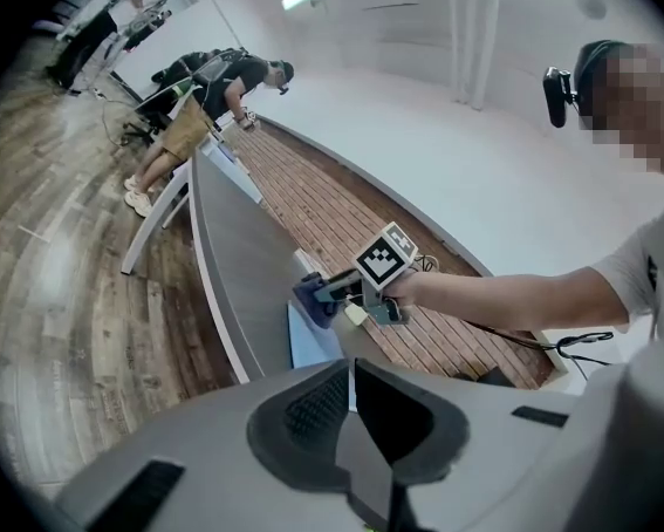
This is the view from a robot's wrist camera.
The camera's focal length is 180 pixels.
Q: Give the depth of the spot at (213, 355) relative to the camera. Answer in mm. Number only.
A: 857
Q: does the camera sit more than 30mm from the spot at (417, 379)
A: Yep
Q: The spot at (238, 188) is it farther from camera than the spot at (388, 161)?
A: Nope
Q: The spot at (439, 122) — depth? Answer in mm. Number only.
A: 1066
Q: How far does the camera sit from the spot at (278, 384)? Answer in mm. Number only.
A: 72
Q: Estimate the distance from the camera to the spot at (227, 217). Answer in mm. Number only.
A: 430
